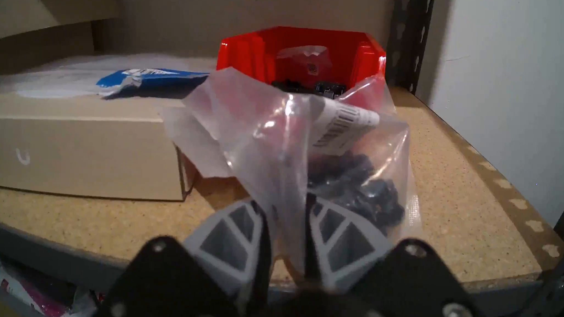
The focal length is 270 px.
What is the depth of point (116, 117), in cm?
11.9
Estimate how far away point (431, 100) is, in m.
0.40
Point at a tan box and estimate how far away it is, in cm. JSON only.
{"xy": [90, 146], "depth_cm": 12.1}
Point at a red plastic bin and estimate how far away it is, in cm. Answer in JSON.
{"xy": [240, 55], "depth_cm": 18.7}
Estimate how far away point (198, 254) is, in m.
0.07
